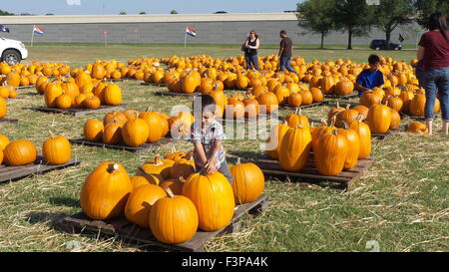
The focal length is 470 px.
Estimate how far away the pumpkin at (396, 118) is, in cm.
846.1
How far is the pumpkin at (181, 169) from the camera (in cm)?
471.9
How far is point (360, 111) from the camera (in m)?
8.13
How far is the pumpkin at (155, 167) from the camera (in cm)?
477.7
